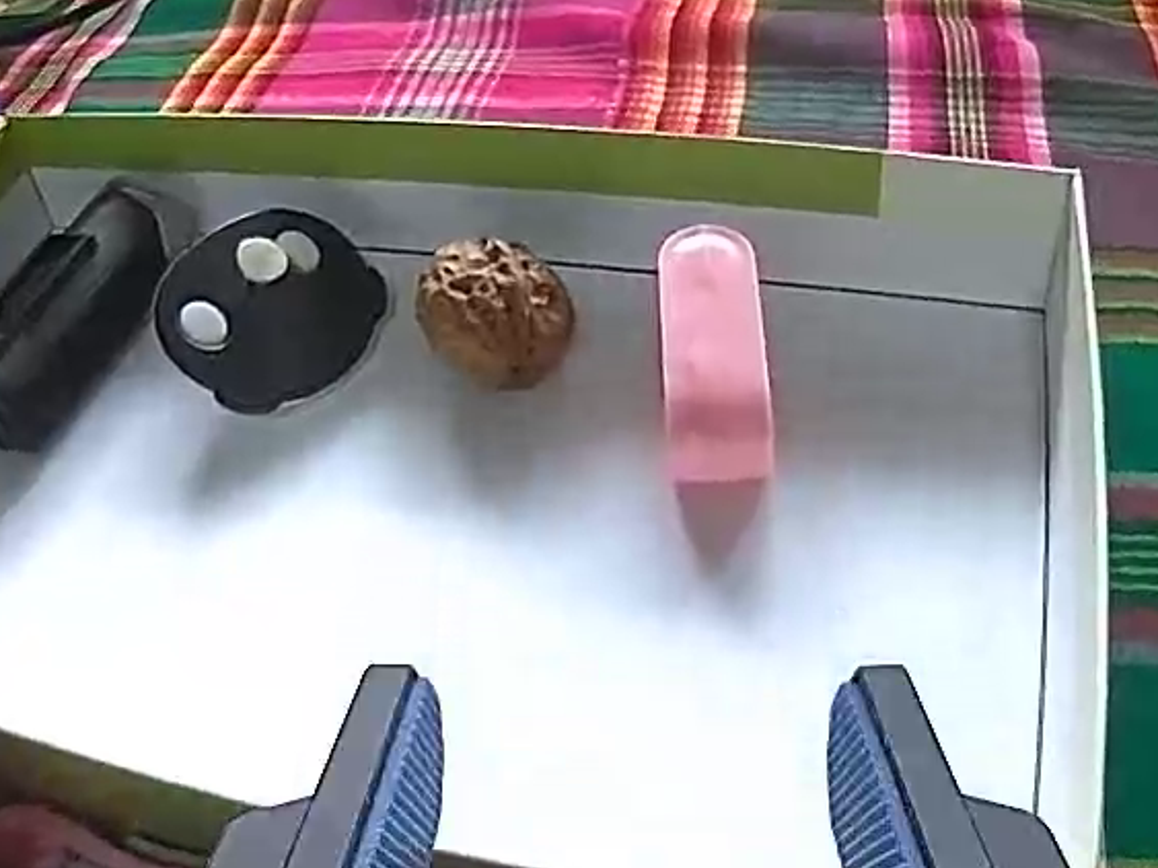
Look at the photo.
(1) If the black round remote were pushed straight toward the walnut, which way would it move from the camera's view, left or right?
Solution: right
(2) To give the walnut more sideways clearance from the black round remote, which way should the walnut be slid in the image, left or right?
Solution: right
